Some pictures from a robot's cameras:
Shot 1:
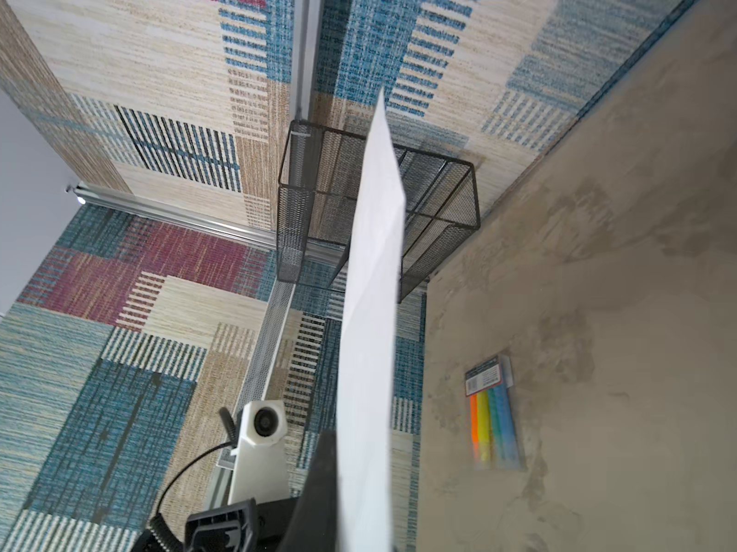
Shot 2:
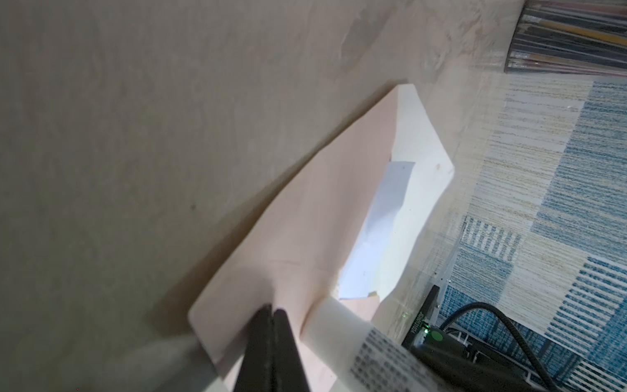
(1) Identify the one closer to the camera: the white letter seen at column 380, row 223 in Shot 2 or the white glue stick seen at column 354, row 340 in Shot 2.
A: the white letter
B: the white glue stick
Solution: B
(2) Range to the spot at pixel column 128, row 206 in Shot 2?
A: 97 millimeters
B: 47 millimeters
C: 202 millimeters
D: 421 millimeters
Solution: B
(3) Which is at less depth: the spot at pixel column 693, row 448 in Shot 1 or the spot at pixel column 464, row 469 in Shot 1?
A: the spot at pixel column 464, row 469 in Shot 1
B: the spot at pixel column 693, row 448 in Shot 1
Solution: B
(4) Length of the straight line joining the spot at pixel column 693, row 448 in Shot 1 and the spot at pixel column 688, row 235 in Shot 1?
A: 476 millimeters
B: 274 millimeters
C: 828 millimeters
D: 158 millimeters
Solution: D
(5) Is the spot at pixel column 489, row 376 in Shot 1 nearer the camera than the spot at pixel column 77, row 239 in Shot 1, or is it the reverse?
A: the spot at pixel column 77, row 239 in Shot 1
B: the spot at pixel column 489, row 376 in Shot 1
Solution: B
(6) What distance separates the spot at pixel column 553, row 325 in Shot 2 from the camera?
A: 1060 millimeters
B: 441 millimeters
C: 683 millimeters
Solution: C
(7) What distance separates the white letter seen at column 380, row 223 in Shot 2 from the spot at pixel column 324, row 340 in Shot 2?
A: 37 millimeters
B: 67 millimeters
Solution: B
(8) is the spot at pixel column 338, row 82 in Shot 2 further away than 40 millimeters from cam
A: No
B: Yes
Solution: B
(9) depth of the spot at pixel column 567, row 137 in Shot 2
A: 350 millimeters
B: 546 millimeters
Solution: B
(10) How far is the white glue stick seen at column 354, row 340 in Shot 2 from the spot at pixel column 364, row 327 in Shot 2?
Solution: 7 millimeters
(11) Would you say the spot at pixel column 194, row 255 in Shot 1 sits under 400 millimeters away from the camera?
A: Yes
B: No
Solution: B
